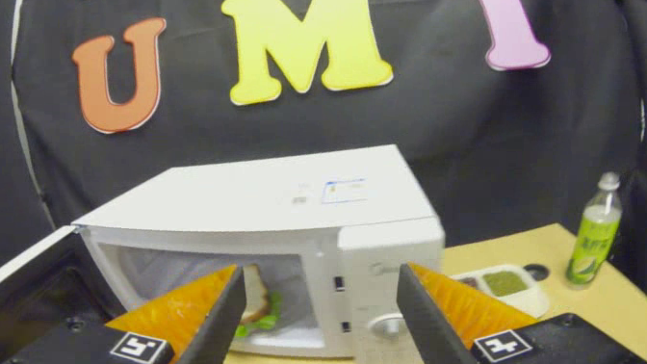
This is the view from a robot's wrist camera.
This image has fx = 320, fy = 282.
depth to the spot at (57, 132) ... 71 centimetres.
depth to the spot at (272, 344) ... 35 centimetres.
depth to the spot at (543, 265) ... 43 centimetres.
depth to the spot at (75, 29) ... 60 centimetres.
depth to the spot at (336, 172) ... 41 centimetres.
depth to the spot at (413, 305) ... 12 centimetres.
